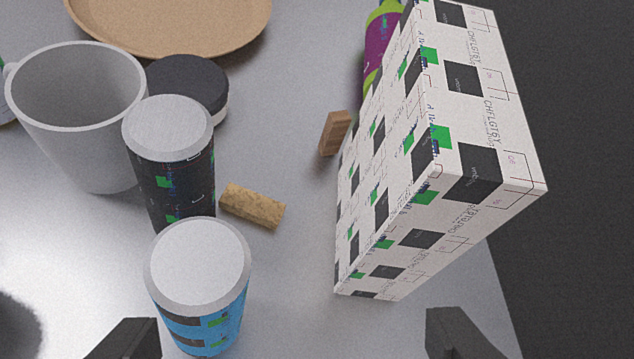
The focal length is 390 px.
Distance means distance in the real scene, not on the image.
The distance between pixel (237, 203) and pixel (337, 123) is 0.120 m.
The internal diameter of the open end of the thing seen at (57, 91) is 0.083 m.
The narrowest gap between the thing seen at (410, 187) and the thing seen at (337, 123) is 0.008 m.
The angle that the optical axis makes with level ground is 56 deg.
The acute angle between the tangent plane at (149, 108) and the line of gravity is 90 deg.
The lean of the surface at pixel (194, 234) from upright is 90 deg.
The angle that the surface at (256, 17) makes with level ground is 29 deg.
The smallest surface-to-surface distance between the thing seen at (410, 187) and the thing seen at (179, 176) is 0.111 m.
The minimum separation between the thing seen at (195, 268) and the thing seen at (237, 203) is 0.067 m.
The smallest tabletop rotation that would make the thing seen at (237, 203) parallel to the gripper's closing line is 20 deg.
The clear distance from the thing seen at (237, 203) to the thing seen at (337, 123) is 0.078 m.
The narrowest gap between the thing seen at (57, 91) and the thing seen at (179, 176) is 0.022 m.
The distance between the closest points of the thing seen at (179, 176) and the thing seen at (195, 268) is 0.038 m.
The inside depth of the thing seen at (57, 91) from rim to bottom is 0.095 m.
